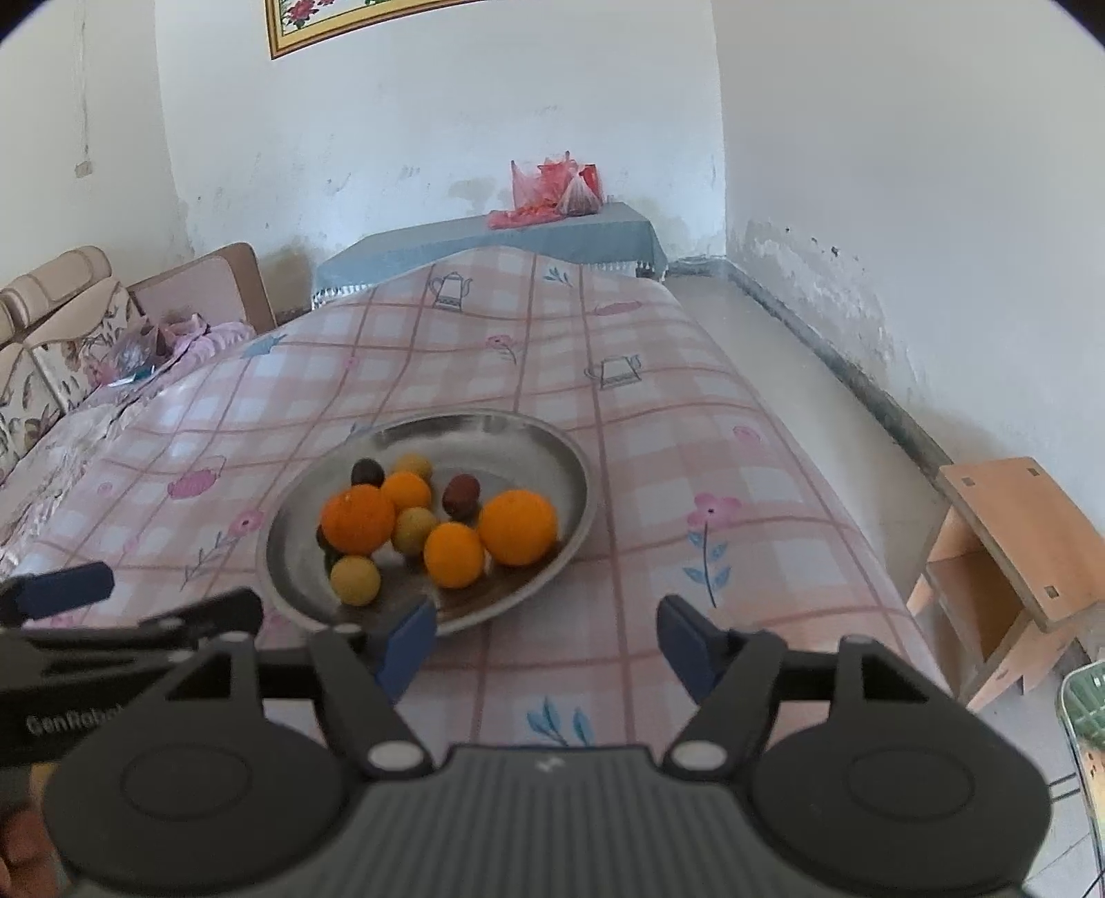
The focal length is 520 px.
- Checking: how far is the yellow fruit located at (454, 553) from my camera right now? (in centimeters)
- About 25.7 cm
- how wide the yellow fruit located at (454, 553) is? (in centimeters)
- About 3.2 cm
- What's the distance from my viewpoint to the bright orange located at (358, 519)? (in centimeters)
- About 25.9 cm
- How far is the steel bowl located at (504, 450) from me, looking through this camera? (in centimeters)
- About 35.0 cm
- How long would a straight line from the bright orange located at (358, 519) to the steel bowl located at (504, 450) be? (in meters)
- About 0.122 m
